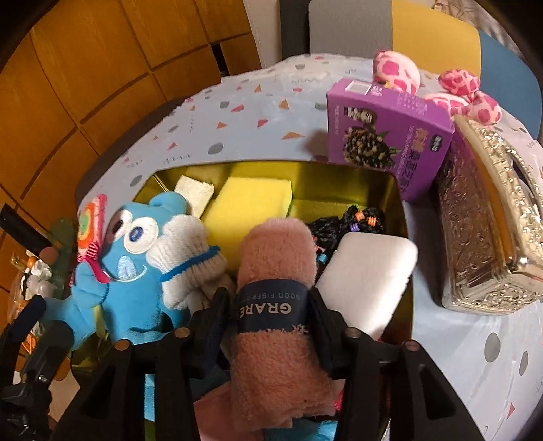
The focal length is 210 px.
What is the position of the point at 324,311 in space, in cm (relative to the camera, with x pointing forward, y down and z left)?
(8.9, 3.4, -2.6)

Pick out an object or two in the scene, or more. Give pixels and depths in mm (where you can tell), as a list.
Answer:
- purple box (383, 135): 145 mm
- gold tin tray (373, 189): 169 mm
- rolled pink towel (275, 305): 92 mm
- white sponge (367, 271): 104 mm
- white sock roll (186, 257): 120 mm
- pink spotted plush (455, 91)

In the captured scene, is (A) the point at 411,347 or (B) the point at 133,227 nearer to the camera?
(A) the point at 411,347

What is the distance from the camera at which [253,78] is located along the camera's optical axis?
48.3 centimetres

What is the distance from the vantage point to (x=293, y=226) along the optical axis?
122 mm

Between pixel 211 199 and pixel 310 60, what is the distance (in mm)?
635

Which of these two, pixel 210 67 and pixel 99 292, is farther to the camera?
pixel 210 67

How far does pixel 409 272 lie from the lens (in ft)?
0.302

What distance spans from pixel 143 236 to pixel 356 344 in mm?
160

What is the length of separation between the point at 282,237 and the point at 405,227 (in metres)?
0.086

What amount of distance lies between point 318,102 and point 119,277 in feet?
1.330

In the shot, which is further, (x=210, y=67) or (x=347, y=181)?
(x=210, y=67)

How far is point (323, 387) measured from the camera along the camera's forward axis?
0.069m

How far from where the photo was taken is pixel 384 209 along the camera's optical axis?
16.6 centimetres

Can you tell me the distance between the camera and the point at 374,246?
0.355 feet

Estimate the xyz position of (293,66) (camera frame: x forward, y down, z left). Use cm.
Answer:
(45.0, -49.3, -7.7)

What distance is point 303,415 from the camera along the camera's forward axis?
0.061 meters

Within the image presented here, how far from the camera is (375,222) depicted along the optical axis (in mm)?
148
